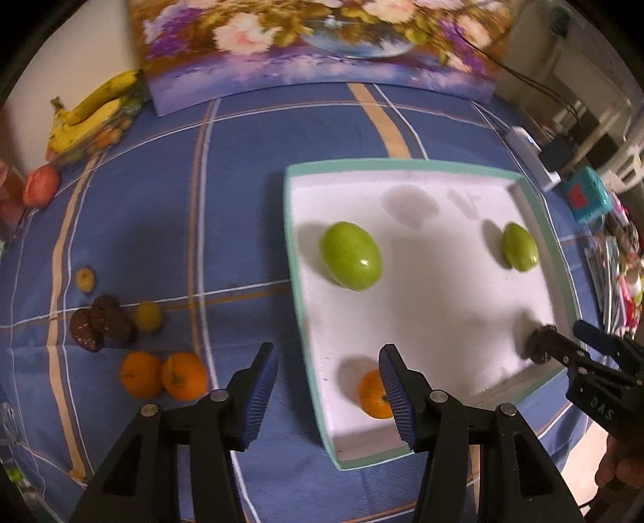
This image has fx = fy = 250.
To place the white tray near <459, 315> at the large green fruit near <349, 251>, the robot would have to move it horizontally to the left in the image.
The way the blue cloth near <173, 217> must go, vertically in the frame, to land at the white tray near <459, 315> is down.
To reach the blue cloth near <173, 217>, the large green fruit near <349, 251> would have to move horizontally in the image, toward the left.
